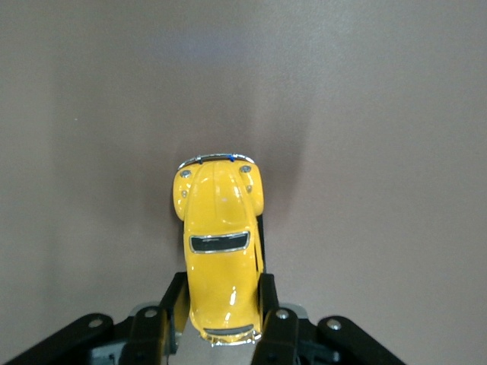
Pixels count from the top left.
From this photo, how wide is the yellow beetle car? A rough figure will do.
Approx. 4 cm
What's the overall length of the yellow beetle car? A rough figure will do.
Approx. 10 cm
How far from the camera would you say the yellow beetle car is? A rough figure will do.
Approx. 14 cm
